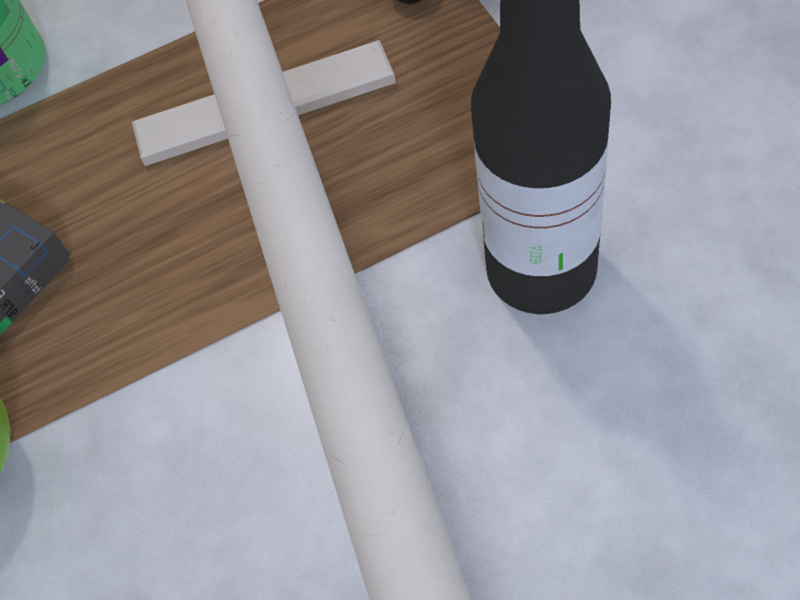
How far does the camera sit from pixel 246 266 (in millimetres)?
593

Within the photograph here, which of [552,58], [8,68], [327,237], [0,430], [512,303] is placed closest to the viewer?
[327,237]

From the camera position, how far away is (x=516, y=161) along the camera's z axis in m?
0.45

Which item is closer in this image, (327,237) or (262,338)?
(327,237)

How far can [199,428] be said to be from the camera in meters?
0.55

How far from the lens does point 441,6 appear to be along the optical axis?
26.47 inches

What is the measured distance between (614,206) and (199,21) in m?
0.31

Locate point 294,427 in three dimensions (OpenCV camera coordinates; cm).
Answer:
(-5.4, 6.6, 54.3)

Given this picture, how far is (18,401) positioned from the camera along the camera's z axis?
0.57m

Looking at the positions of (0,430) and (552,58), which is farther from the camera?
(0,430)

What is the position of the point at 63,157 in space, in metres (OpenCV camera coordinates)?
(-0.207, -0.088, 0.648)

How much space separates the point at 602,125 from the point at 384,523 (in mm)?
250

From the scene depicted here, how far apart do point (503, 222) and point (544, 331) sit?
0.276ft

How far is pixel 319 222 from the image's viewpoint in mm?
291

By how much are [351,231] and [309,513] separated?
16.4 centimetres

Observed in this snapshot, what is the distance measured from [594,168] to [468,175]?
0.15m

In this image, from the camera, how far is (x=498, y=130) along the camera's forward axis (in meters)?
0.44

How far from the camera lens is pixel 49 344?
0.58 metres

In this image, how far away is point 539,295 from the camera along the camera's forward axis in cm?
54.0

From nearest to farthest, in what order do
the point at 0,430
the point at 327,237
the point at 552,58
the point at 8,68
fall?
the point at 327,237
the point at 552,58
the point at 0,430
the point at 8,68

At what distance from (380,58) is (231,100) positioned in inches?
13.30

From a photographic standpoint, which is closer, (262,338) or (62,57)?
(262,338)

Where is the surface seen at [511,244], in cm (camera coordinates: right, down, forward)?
(5.4, -2.7, 50.6)
